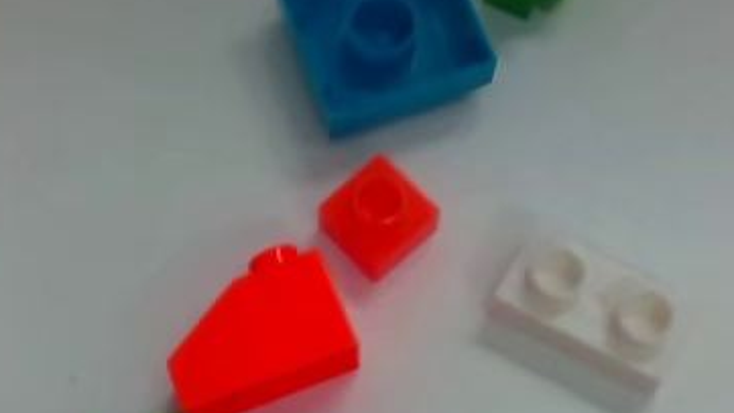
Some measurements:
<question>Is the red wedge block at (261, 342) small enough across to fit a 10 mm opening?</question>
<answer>no</answer>
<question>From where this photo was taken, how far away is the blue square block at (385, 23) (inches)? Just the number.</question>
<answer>8.9</answer>
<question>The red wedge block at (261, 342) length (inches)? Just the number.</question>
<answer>1.2</answer>
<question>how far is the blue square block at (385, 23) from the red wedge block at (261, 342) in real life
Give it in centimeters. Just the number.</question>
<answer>6.6</answer>
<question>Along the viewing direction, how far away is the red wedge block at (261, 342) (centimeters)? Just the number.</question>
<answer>20.7</answer>
